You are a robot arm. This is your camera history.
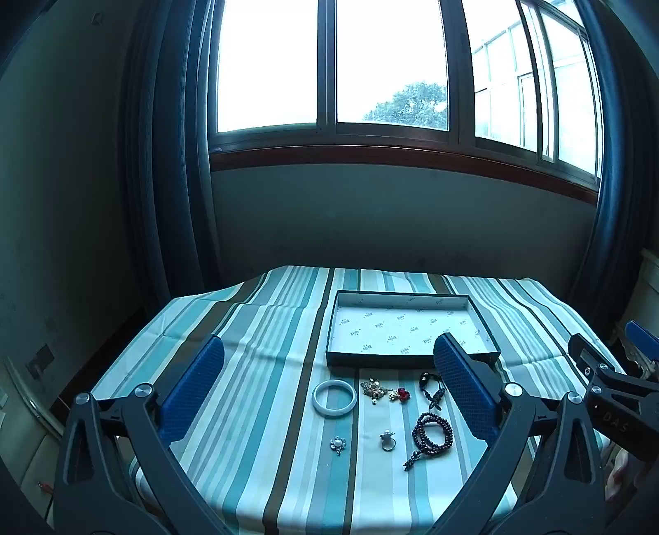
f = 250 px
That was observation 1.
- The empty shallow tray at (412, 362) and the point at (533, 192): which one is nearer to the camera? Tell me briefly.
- The empty shallow tray at (412, 362) is closer to the camera.
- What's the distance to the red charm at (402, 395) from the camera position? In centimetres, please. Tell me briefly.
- Looks like 34.8 centimetres.
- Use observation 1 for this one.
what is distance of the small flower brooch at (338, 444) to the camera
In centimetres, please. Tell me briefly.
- Approximately 27.6 centimetres.
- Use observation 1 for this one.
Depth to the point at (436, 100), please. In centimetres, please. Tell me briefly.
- Approximately 85.3 centimetres.
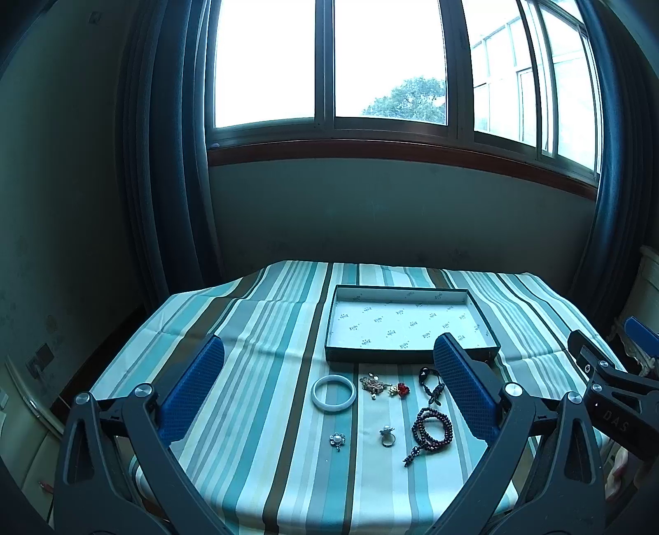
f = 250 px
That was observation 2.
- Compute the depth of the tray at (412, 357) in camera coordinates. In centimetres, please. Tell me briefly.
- 39.7 centimetres from the camera.
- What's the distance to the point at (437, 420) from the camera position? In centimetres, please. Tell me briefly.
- I'd say 29.7 centimetres.
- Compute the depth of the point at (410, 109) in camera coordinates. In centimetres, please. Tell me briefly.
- Its depth is about 88.6 centimetres.
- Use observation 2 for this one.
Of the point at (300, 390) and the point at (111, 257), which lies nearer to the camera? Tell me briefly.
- Looks like the point at (300, 390).
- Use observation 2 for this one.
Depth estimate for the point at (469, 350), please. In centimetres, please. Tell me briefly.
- 38.0 centimetres.
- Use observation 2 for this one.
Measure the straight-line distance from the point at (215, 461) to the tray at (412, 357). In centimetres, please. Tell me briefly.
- roughly 34.9 centimetres
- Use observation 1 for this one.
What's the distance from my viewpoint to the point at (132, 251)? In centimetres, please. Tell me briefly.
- The point at (132, 251) sits about 79.5 centimetres away.
